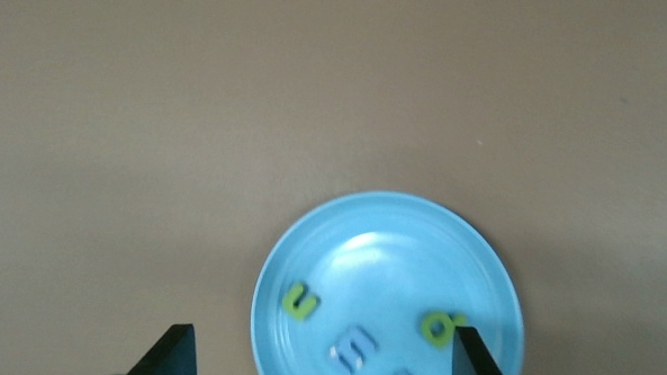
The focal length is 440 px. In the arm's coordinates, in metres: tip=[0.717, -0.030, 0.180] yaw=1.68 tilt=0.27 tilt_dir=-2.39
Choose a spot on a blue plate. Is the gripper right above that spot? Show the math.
Blue plate: pixel (368, 284)
Where the gripper would land: (376, 293)
Offset right in the image ≈ -0.006 m
Offset up in the image ≈ 0.007 m
Image right, in the arm's axes = (cos(yaw), sin(yaw)) = (cos(1.68), sin(1.68)) = (-0.109, 0.994)
Image up, in the arm's axes = (-sin(yaw), cos(yaw)) = (-0.994, -0.109)
Move = offset right · image right + offset up · image up = -0.006 · (-0.109, 0.994) + 0.007 · (-0.994, -0.109) = (-0.006, -0.007) m
Goal = tip + move = (0.717, -0.030) + (-0.006, -0.007) = (0.711, -0.037) m
Length of the move = √((-0.006)² + (-0.007)²) = 0.009 m
Lined up (within 0.02 m)? 0.009 < 0.02, so yes
